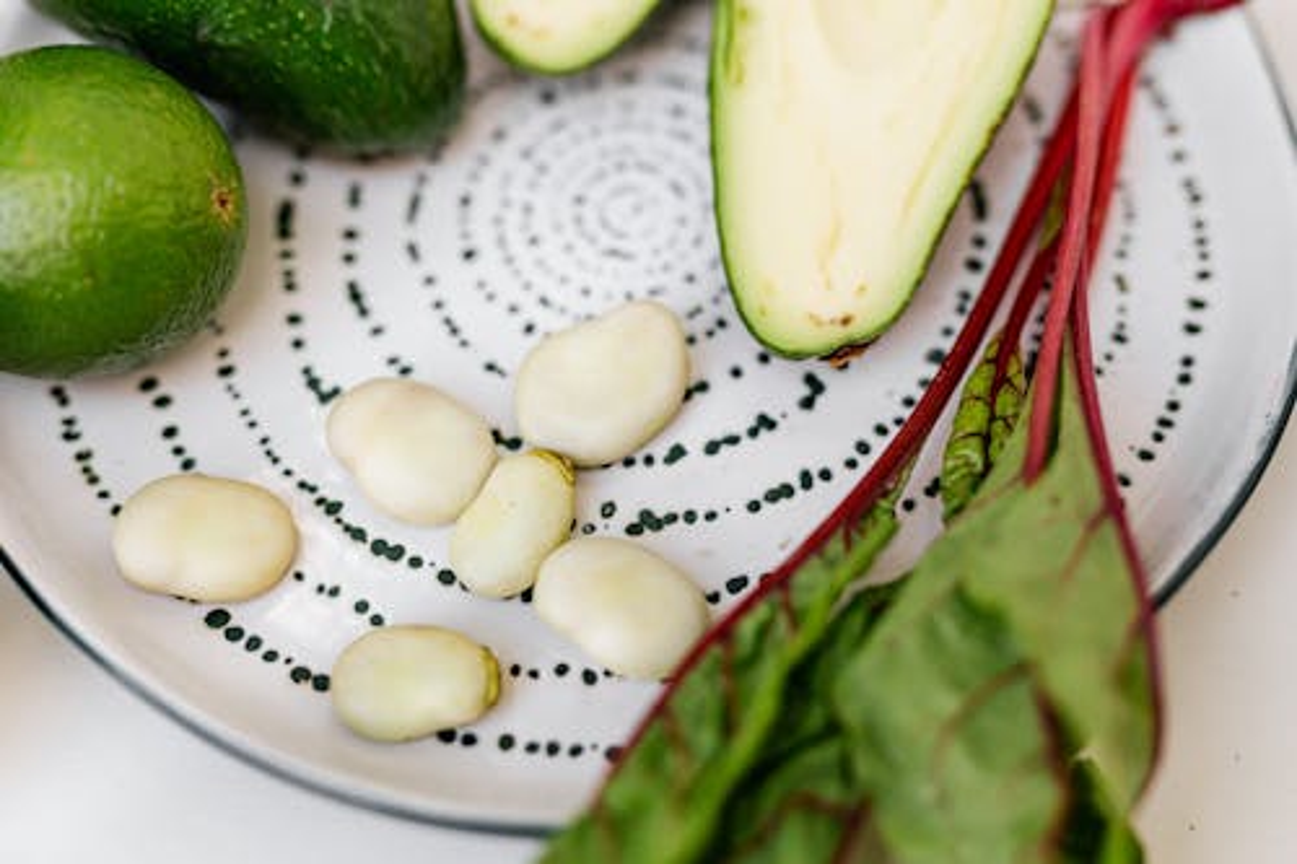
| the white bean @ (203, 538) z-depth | 0.339 meters |
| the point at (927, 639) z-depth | 0.298 meters |
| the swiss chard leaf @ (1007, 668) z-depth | 0.293 meters |
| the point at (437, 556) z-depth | 0.349 meters |
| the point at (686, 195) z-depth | 0.394 meters |
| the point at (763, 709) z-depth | 0.296 meters |
